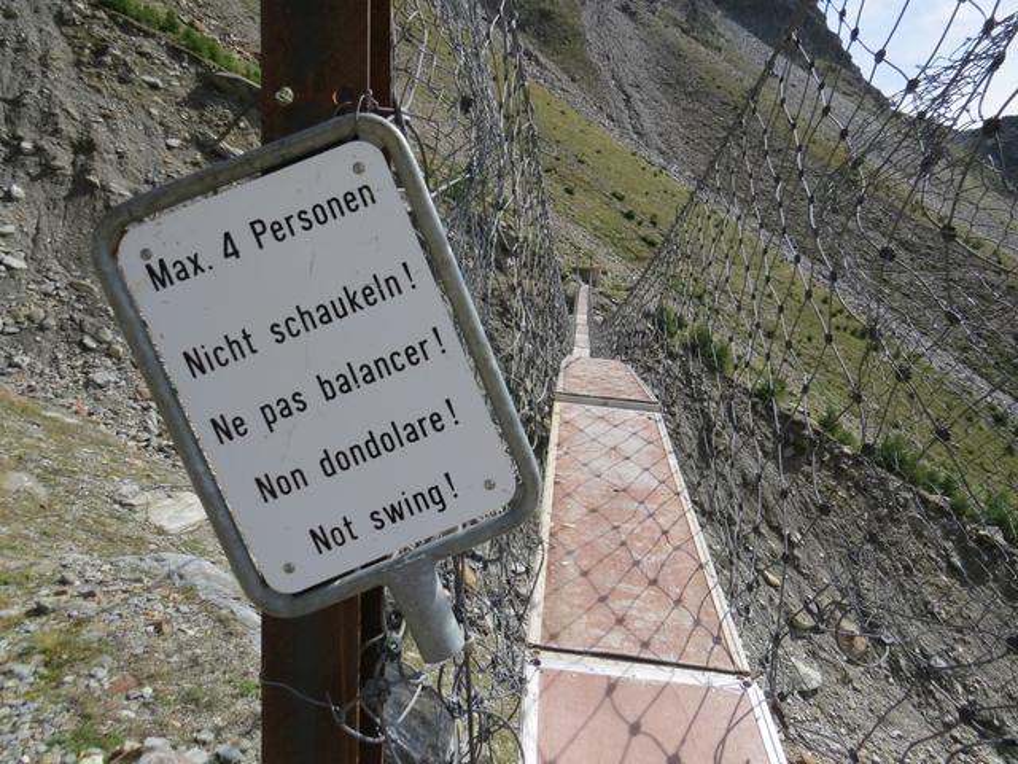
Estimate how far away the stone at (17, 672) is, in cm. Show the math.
Edges: (3, 668), (34, 674)
Physical span ≈ 8.2 cm
Apparent span = sqrt((34 - 3)^2 + (674 - 668)^2) = 32 px
Focal length ≈ 680 px
Distance = focal length * physical span / apparent span = 680 * 8.2 / 32 = 174.2 cm
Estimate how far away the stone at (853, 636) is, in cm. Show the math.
Edges: (838, 623), (865, 658)
Physical span ≈ 33.1 cm
Apparent span = sqrt((865 - 838)^2 + (658 - 623)^2) = 44 px
Distance = focal length * physical span / apparent span = 680 * 33.1 / 44 = 511.5 cm
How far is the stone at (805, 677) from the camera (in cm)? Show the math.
Edges: (801, 659), (801, 692)
Physical span ≈ 21.3 cm
Apparent span = 692 - 659 = 33 px
Distance = focal length * physical span / apparent span = 680 * 21.3 / 33 = 438.9 cm
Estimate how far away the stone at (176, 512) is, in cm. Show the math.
Edges: (145, 514), (206, 514)
Physical span ≈ 26.9 cm
Apparent span = 206 - 145 = 61 px
Distance = focal length * physical span / apparent span = 680 * 26.9 / 61 = 299.9 cm
